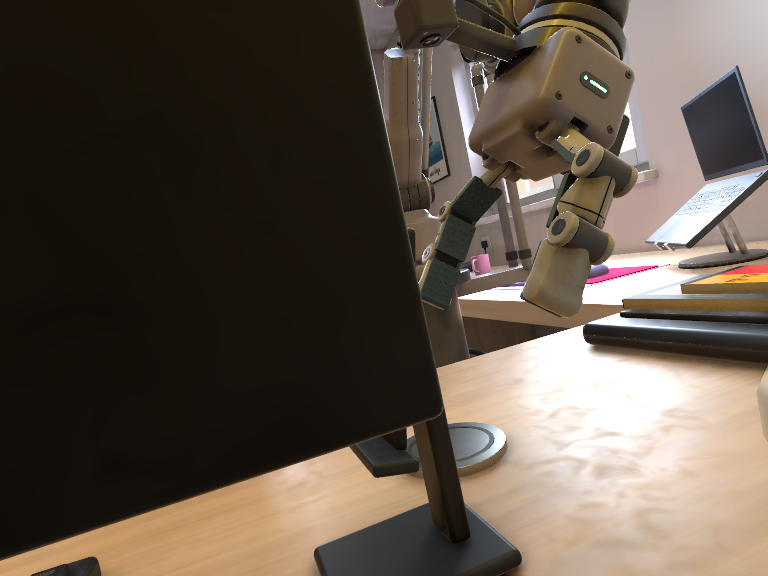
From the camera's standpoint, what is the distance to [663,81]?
146.7cm

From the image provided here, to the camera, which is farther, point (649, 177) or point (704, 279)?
point (649, 177)

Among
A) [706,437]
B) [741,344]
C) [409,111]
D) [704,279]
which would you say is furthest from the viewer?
[409,111]

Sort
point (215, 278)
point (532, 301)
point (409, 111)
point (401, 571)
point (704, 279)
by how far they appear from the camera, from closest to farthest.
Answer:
point (215, 278) → point (532, 301) → point (401, 571) → point (704, 279) → point (409, 111)

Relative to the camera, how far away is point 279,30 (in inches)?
3.65

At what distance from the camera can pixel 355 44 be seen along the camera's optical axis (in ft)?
0.319

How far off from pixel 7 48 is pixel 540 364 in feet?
1.889

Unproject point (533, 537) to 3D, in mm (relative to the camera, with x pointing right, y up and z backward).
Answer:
(81, -136, -258)

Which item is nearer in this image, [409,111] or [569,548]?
[569,548]

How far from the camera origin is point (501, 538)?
249 mm

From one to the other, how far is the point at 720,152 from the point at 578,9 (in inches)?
42.69

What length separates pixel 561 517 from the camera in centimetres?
27.1

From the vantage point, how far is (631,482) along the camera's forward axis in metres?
0.290

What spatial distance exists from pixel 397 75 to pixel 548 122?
1.504ft

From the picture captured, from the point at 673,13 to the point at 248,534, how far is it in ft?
5.652

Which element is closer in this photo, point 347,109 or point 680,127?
point 347,109

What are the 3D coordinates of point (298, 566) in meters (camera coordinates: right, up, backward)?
(-0.050, -0.162, -0.277)

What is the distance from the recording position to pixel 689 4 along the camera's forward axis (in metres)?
1.343

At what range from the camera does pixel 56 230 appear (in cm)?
8.1

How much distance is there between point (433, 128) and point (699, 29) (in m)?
1.725

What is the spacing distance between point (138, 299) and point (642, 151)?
74.96 inches

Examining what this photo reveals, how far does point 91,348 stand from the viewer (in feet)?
0.272

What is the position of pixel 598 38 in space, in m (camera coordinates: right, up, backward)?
(0.110, 0.128, -0.244)
